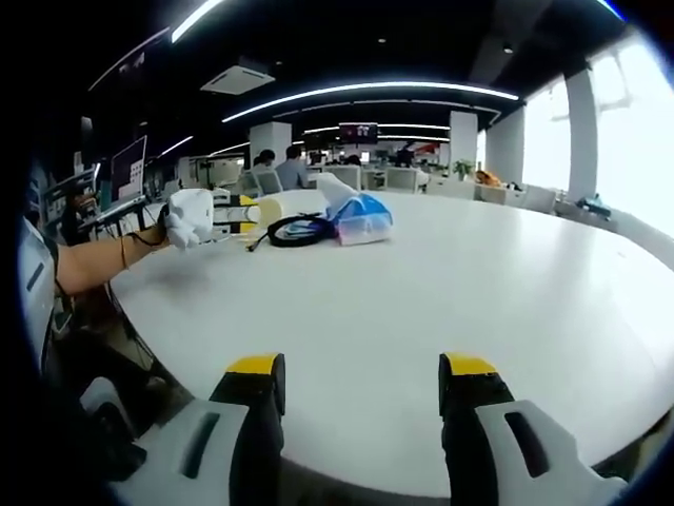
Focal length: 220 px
Not the pixel distance, the real one: how far is the tissue pack at (358, 219) from the table at (441, 284)?
=> Around 0.19 meters
How far back from the lens is the tissue pack at (358, 219)?
=> Around 0.39 meters
How far is point (515, 166) to point (185, 368)?
=> Around 5.43 meters
Let me know the depth of the table at (441, 284).
=> Around 0.27 meters
Judging from the image, how far is point (330, 449) from point (186, 171)?
=> Around 6.36 meters
